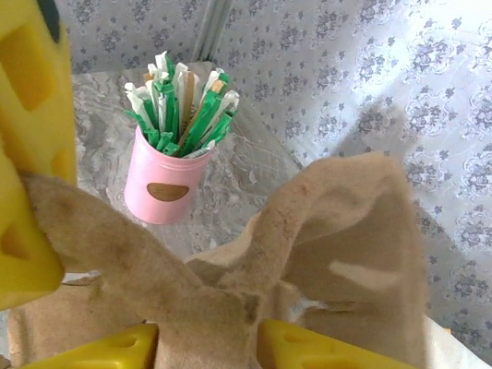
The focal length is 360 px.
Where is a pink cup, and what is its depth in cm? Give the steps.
Position in the image: (162, 184)
Edge pixels: (128, 170), (194, 191)
Apparent span = √((194 - 128)² + (191 - 170)²) = 69 px
Actual span ≈ 9.8 cm
Distance = focal length × actual span / apparent span = 360 × 9.8 / 69 = 51.1 cm
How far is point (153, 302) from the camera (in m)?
0.062
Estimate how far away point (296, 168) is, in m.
0.736
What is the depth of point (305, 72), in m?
0.681
